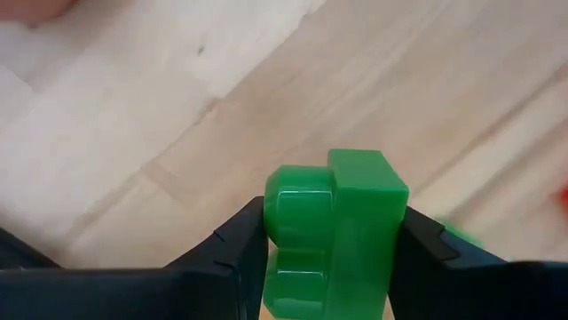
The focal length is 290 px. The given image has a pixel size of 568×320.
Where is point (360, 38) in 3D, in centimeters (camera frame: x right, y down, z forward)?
(6.0, -10.0, 23.1)

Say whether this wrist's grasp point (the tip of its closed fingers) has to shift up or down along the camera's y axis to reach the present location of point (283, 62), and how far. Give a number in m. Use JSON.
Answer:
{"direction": "up", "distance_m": 0.099}

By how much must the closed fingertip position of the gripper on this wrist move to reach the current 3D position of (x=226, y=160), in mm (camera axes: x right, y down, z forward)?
(-61, -21, 138)

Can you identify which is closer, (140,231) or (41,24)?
(41,24)

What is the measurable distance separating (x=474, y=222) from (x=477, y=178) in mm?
51

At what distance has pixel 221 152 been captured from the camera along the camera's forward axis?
0.245 meters

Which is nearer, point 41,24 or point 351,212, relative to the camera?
point 351,212

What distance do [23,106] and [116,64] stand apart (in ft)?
0.254

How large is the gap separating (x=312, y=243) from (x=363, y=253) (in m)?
0.014

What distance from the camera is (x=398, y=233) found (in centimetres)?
7.7

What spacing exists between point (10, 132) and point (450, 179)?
14.98 inches

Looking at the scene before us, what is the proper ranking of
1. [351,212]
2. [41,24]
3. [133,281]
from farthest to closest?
1. [41,24]
2. [351,212]
3. [133,281]

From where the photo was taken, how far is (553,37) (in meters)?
0.250

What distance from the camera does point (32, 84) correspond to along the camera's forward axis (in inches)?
8.31

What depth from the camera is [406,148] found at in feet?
0.870

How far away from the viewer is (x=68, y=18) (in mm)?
201

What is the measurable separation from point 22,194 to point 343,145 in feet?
0.894

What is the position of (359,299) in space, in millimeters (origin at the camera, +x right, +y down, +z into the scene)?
(22, 41, 86)

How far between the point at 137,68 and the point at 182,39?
41 mm

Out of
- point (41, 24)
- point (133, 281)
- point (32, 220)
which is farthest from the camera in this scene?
point (32, 220)

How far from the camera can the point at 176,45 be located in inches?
8.49

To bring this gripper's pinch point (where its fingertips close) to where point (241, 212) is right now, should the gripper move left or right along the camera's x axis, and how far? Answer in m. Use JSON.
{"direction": "left", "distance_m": 0.024}

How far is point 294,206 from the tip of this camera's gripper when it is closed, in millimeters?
31

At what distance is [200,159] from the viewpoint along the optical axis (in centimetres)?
24.4

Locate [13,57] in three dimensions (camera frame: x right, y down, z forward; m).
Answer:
(-0.195, -0.076, 0.204)

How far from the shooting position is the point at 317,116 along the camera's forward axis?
0.245 meters

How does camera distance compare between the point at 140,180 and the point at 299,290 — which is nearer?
the point at 299,290
